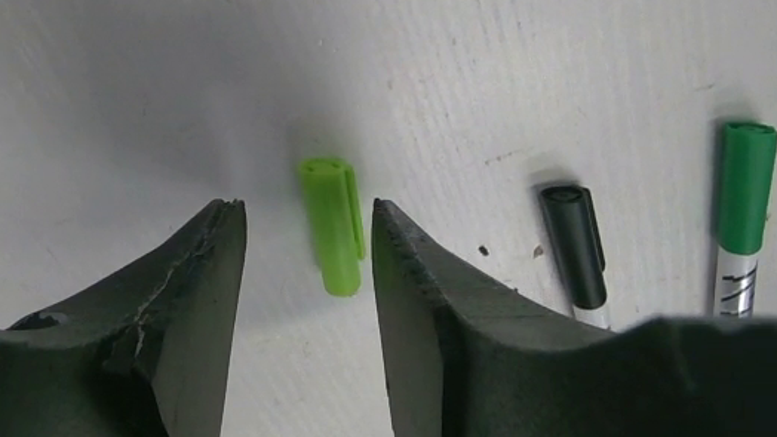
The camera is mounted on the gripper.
Tell me if the small light green plastic cap @ (328,179) would slide into a 0.03 m opening without touching the sides. True or false?
=> true
The small light green plastic cap @ (328,179) is how far from the camera? [meters]
=> The scene depth at the small light green plastic cap @ (328,179) is 0.15 m.
